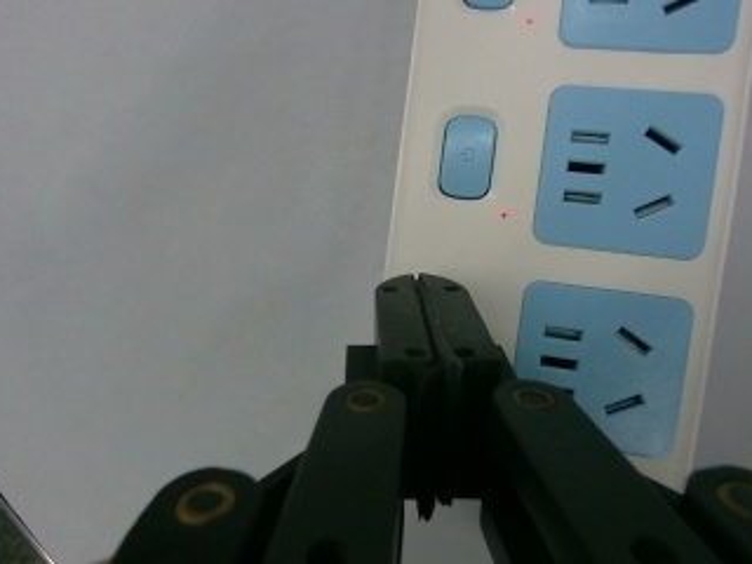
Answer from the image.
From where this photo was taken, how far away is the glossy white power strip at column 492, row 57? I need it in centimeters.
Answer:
Roughly 11.2 cm.
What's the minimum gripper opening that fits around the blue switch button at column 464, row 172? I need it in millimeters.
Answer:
Roughly 11 mm.
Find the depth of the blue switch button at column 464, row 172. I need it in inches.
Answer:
Roughly 4.5 in.
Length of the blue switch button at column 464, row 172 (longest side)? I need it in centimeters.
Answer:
Roughly 1.9 cm.
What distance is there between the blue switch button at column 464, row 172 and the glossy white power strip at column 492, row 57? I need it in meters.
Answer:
Roughly 0.026 m.
